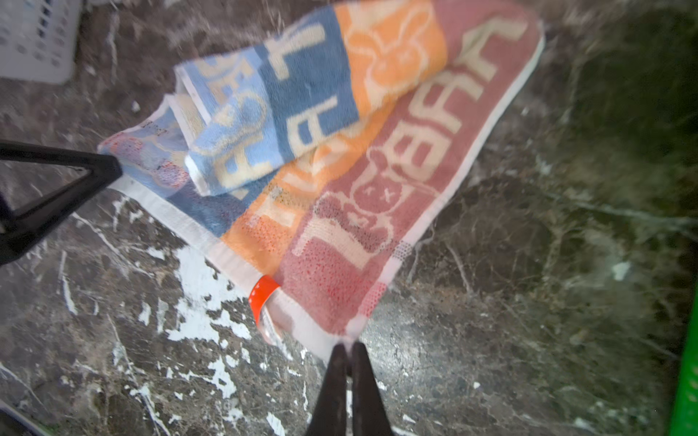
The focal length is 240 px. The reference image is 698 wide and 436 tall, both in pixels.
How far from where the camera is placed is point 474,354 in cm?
18.2

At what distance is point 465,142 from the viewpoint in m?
0.167

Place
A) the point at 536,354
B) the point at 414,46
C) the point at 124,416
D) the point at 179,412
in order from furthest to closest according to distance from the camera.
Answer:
the point at 124,416, the point at 179,412, the point at 536,354, the point at 414,46

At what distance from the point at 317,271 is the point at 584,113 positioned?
19.6 cm

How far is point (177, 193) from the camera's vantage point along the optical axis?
0.606ft

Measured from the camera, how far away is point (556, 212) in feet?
0.540

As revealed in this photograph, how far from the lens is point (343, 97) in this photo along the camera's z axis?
0.162 m

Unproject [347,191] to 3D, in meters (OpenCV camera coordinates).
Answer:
(0.000, -0.018, 0.170)

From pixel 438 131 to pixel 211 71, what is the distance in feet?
0.650

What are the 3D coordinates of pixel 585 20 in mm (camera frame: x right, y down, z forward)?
(152, -119, 157)

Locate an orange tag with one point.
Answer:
(262, 293)

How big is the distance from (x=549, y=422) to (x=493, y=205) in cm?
14.7

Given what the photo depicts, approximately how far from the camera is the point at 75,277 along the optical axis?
303mm

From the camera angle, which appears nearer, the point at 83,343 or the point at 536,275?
the point at 536,275

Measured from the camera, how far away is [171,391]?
0.266 meters

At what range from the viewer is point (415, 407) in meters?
0.195

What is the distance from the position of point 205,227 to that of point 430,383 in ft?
0.667

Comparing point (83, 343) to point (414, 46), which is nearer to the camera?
point (414, 46)
